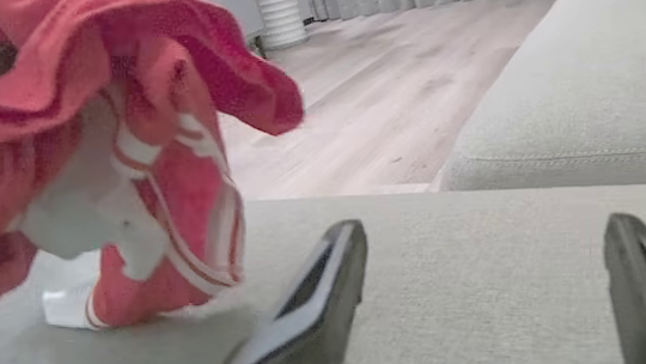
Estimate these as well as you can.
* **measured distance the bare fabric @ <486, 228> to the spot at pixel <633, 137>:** 24.0 cm
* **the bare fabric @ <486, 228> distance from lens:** 36.0 cm
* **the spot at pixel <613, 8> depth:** 86.0 cm
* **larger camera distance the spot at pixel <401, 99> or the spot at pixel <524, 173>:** the spot at pixel <401, 99>
